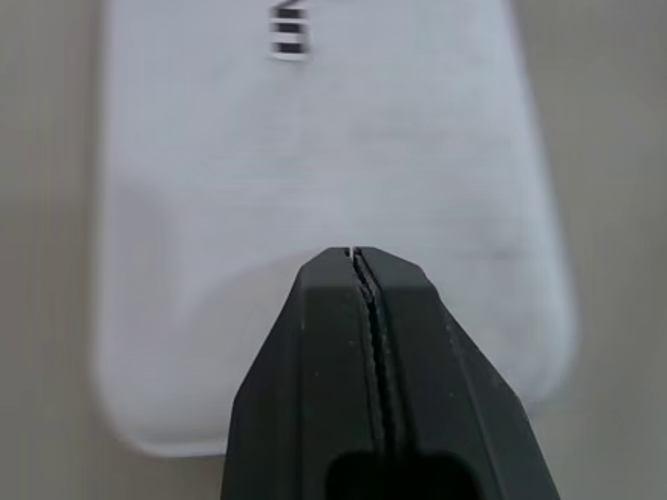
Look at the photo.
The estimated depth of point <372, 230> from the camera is ten centimetres.
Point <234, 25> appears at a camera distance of eleven centimetres.
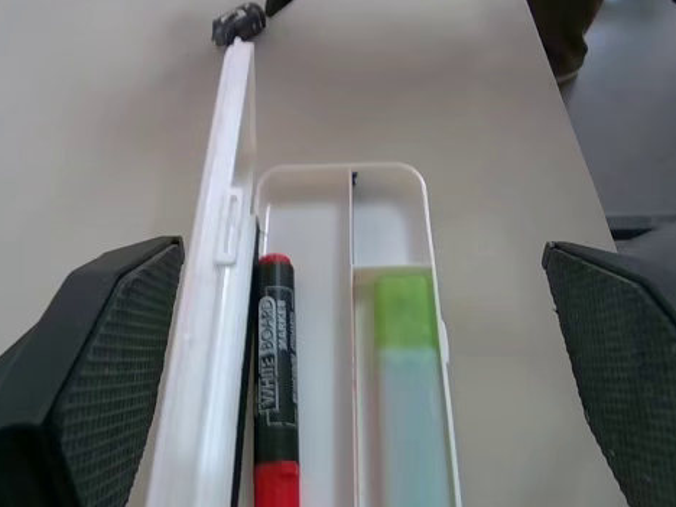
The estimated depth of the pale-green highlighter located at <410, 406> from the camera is twenty-four centimetres.
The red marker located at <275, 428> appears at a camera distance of twenty-two centimetres.
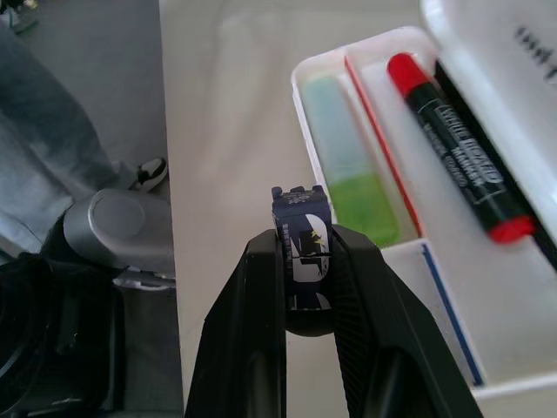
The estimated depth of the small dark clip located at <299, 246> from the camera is nine centimetres.
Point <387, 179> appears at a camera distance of nineteen centimetres.
